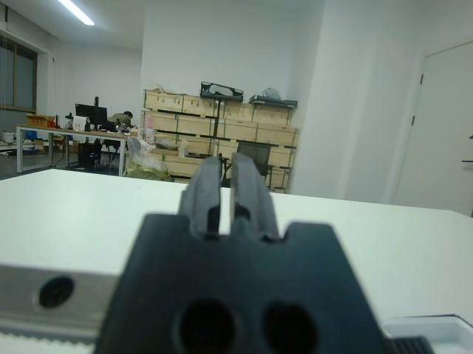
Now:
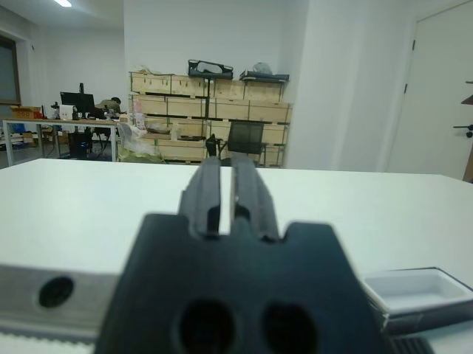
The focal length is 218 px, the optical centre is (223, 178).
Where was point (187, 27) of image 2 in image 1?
[202, 52]
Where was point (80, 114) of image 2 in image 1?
[92, 126]
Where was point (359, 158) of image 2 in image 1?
[365, 187]
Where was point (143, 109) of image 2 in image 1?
[153, 125]
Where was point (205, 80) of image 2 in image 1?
[216, 102]
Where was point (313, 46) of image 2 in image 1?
[322, 76]
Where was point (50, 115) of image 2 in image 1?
[63, 125]
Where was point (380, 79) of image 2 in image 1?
[388, 110]
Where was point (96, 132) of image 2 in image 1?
[105, 144]
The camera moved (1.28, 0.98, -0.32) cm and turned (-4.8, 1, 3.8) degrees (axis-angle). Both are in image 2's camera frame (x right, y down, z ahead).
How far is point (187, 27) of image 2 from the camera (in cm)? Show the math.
Match in image 1: (202, 52)
Lens distortion: small
With the camera's turn undone = (202, 52) rotated by (4.8, -1, -3.8) degrees = (187, 28)
Shift in y = 28 - 27 = 1 px, too small to triangulate
Depth by eye ≈ 281.3 cm
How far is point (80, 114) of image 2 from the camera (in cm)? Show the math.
Match in image 1: (92, 126)
Lens distortion: small
With the camera's turn undone = (92, 126) rotated by (4.8, -1, -3.8) degrees = (80, 115)
Shift in y = 115 - 114 = 1 px, too small to triangulate
Depth by eye ≈ 275.2 cm
